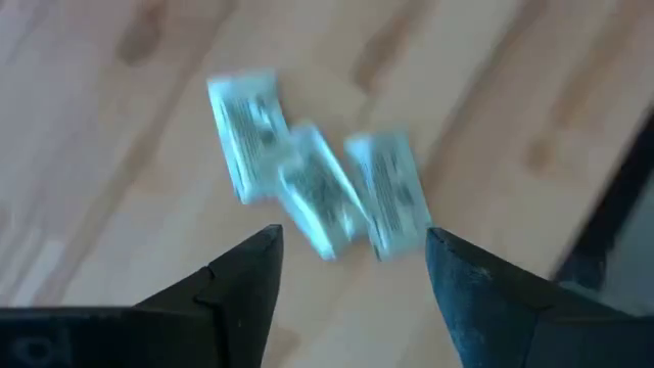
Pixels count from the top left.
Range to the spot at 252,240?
0.093 m

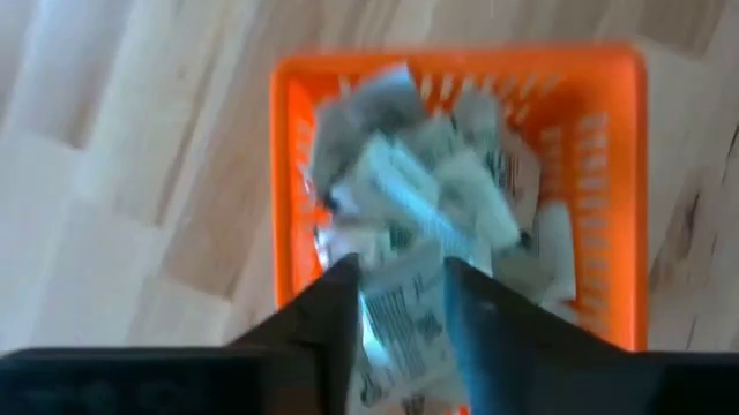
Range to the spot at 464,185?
0.123 m

